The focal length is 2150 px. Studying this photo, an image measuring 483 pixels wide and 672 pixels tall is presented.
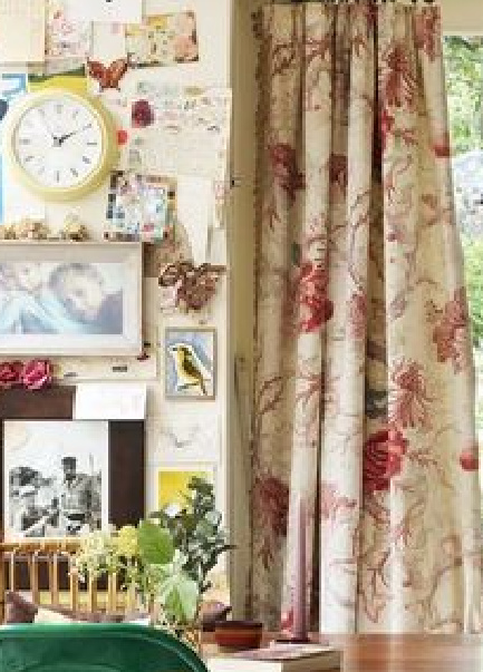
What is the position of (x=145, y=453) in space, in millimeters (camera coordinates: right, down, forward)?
(-225, 274, 5047)

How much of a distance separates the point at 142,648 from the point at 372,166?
7.03 feet

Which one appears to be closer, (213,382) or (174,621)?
(174,621)

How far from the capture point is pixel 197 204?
5041mm

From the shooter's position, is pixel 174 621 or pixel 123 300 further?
pixel 123 300

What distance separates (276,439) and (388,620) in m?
0.52

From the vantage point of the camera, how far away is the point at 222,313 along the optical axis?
16.5ft

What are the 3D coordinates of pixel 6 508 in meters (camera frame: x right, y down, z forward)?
(-0.55, 0.40, 5.05)

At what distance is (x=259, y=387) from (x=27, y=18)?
1012 millimetres

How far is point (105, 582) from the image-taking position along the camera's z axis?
494 cm

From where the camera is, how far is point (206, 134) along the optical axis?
5.05 meters

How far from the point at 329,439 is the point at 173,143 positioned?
0.78 m

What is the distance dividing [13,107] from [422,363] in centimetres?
112

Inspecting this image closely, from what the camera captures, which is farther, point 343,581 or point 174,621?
point 343,581

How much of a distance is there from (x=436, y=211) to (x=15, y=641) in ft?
7.21

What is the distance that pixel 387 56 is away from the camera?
5.16m

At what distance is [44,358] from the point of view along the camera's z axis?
5.05 m

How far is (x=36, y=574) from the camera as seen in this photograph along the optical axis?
16.0 feet

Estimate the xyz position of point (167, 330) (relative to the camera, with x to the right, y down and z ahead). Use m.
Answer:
(-0.17, -0.01, 5.04)

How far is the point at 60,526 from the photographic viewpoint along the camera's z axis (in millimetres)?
5043

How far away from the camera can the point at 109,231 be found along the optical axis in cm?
504
